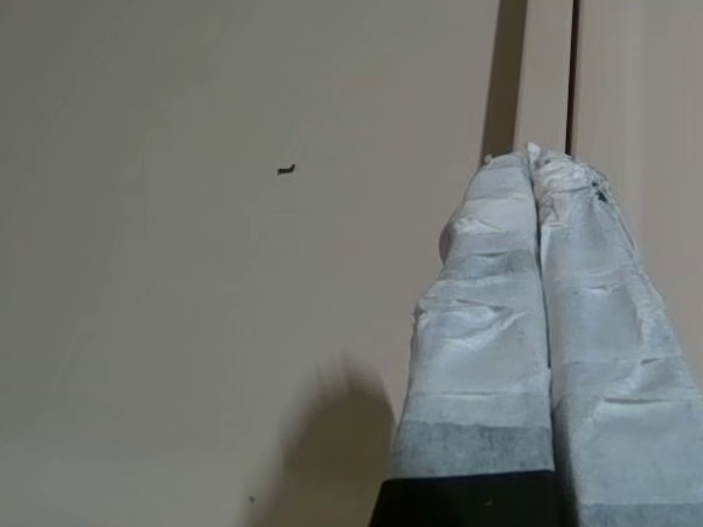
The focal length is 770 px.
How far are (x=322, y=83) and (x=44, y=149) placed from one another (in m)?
0.100

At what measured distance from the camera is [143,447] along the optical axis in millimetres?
236

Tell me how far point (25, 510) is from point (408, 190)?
146mm

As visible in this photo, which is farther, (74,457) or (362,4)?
(362,4)

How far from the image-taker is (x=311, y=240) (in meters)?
0.259

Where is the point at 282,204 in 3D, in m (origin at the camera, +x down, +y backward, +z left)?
(-0.020, -0.267, 0.022)

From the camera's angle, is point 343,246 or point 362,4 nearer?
point 343,246

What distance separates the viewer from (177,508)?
0.227 m

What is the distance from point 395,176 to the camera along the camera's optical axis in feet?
0.870

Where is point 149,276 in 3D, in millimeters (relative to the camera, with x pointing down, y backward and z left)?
(4, -262, 64)

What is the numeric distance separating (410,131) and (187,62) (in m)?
0.091

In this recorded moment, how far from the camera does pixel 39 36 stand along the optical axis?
12.25 inches

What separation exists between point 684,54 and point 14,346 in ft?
0.817

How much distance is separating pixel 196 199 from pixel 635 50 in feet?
0.550

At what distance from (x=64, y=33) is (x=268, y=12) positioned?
0.255 feet

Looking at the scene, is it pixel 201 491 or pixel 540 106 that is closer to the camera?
pixel 201 491

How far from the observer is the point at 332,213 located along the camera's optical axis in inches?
10.32

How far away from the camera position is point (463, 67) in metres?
0.280

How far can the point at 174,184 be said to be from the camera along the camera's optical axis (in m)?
0.276

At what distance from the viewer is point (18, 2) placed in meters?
0.318

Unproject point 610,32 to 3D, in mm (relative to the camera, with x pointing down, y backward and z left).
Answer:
(-87, -276, -98)
